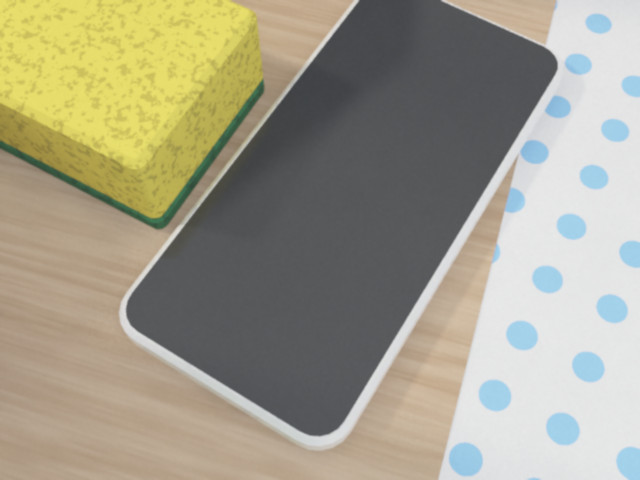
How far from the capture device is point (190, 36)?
0.774 ft

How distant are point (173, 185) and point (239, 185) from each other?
0.019 m

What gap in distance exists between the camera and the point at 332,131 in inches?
10.05

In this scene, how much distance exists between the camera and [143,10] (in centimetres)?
24.0

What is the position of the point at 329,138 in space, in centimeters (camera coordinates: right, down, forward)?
(0.3, -3.1, 25.4)

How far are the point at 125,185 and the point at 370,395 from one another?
87 millimetres

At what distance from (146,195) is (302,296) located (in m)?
0.051

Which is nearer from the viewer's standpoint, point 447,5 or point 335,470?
point 335,470

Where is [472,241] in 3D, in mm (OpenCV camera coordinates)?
(45, 0, 247)

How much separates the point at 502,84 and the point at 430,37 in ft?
0.093

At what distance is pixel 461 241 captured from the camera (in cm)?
24.0

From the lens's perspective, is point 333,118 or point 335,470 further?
point 333,118

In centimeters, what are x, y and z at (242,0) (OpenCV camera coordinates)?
(-2.7, -8.2, 29.0)

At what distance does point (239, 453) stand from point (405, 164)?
95 mm

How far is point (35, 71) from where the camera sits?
0.757 feet

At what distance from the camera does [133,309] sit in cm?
23.0

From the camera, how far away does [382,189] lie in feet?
0.807

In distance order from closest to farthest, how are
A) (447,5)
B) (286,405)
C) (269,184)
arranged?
(286,405) < (269,184) < (447,5)

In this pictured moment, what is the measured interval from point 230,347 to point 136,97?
0.072 metres

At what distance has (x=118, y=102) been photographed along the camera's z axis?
0.741 feet

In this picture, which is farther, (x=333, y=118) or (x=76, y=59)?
(x=333, y=118)

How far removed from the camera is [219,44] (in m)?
0.234

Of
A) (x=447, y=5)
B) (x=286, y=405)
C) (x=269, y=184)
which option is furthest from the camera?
(x=447, y=5)
